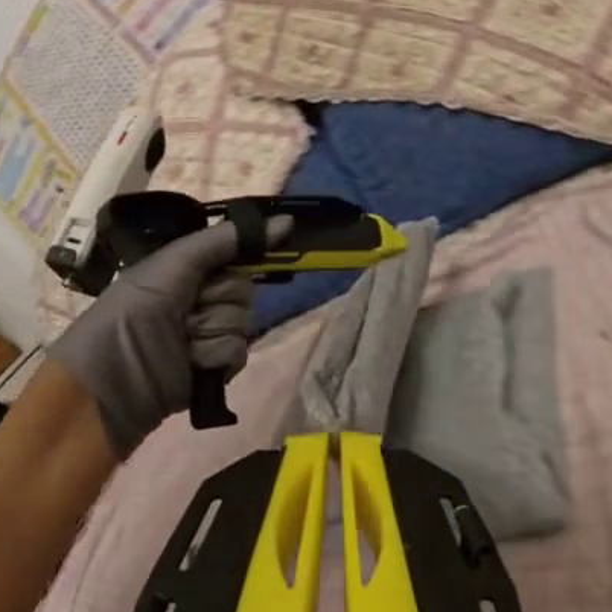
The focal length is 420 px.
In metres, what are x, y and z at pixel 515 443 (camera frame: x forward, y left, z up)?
(0.266, -0.149, -0.091)

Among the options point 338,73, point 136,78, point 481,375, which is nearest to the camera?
point 481,375

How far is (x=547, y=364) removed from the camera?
0.311m

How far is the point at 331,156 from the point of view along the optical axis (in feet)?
2.631

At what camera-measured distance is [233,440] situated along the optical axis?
57.3cm

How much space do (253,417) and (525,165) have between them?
553mm

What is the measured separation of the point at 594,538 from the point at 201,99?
3.107 feet

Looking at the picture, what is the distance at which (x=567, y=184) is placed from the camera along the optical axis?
58.4cm

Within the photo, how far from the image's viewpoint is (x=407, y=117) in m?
0.649

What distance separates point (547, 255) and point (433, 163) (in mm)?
273

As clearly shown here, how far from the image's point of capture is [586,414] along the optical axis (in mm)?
247

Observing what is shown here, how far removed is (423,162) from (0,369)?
186.1 cm

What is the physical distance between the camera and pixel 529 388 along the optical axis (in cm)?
30.3

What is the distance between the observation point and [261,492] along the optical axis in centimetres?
8.9

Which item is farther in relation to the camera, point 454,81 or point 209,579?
point 454,81

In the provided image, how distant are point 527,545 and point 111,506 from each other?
2.537ft

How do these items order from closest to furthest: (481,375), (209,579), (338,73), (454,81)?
(209,579) < (481,375) < (454,81) < (338,73)

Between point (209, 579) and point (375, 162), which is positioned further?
point (375, 162)

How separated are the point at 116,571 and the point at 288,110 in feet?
2.755

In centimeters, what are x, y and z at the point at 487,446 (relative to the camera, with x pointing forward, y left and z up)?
(28.0, -13.4, -9.8)

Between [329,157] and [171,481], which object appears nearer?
[171,481]

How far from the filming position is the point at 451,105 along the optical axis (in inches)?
23.38

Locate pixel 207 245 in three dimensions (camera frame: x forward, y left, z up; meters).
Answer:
(0.222, 0.050, 0.032)
